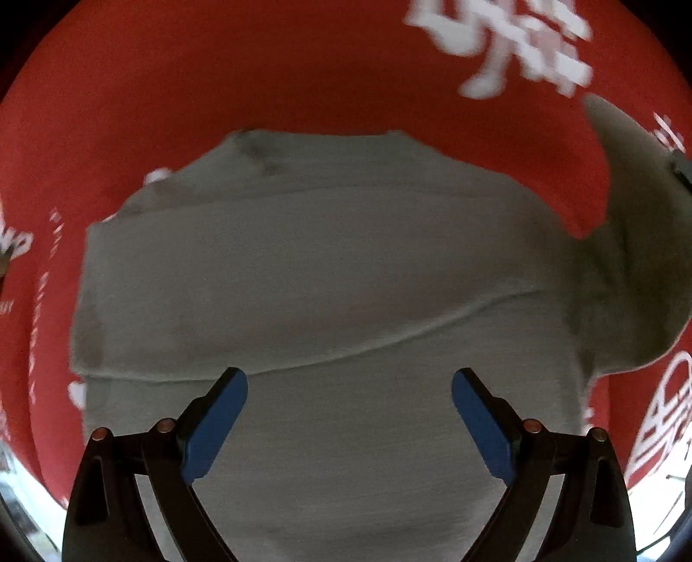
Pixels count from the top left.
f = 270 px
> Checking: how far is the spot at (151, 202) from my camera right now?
The spot at (151, 202) sits about 21 cm away.
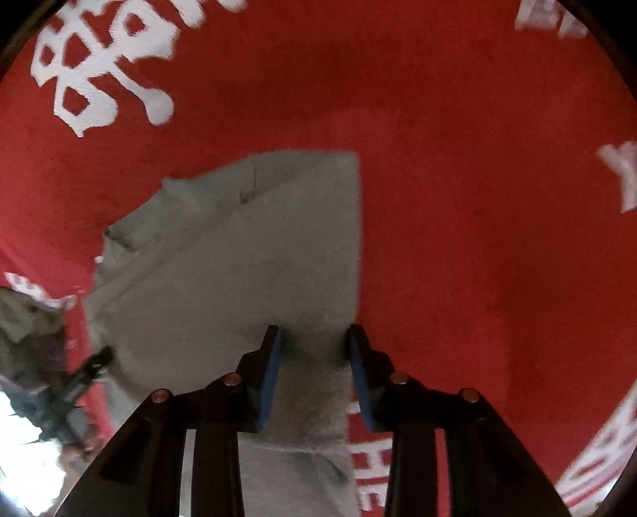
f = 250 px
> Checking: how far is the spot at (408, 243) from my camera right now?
The spot at (408, 243) sits about 14 cm away.
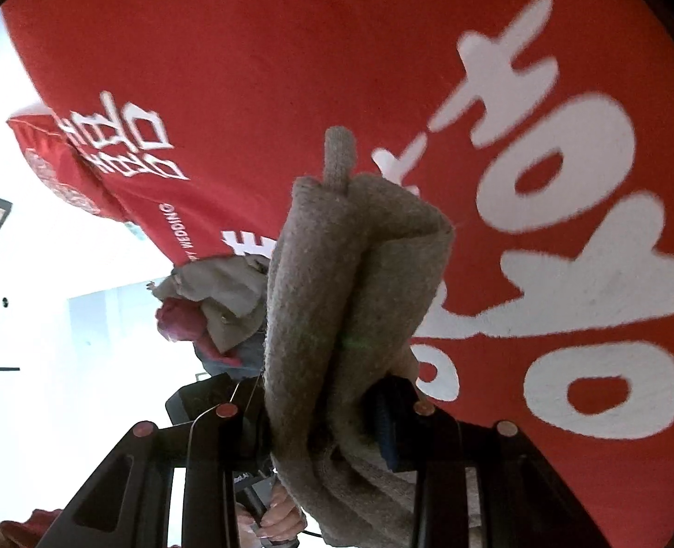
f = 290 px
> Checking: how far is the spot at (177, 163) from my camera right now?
The spot at (177, 163) sits about 39 cm away.
